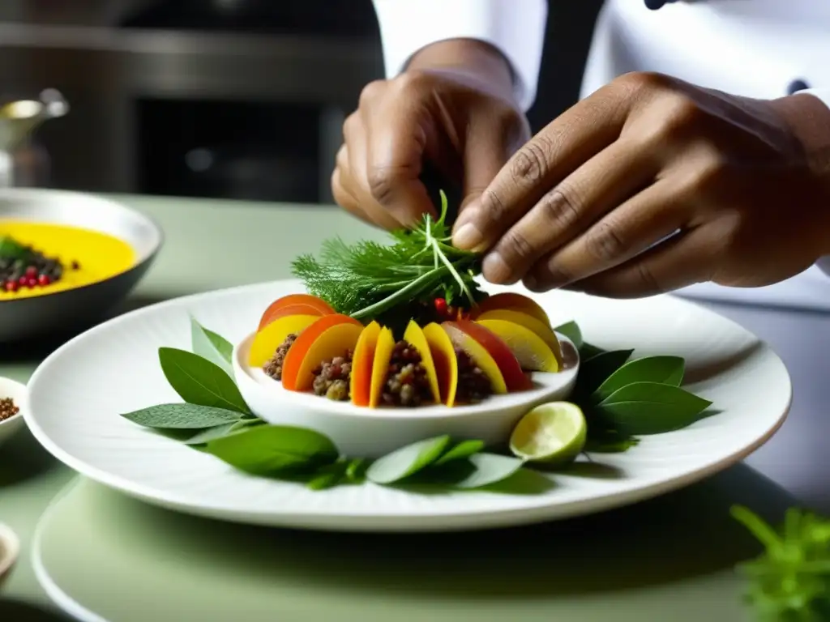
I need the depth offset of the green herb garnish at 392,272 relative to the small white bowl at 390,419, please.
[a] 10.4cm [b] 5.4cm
[a]
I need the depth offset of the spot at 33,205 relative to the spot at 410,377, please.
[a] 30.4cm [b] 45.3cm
[a]
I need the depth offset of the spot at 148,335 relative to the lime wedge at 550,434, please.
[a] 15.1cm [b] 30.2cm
[a]
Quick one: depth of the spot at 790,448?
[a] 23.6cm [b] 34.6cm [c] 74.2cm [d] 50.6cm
[c]
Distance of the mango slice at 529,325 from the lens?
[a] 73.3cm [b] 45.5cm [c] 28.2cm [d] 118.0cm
[a]
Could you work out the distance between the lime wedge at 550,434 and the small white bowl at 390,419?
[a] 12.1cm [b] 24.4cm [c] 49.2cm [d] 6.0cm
[d]
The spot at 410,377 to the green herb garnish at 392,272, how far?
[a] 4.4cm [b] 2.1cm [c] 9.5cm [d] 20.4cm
[c]
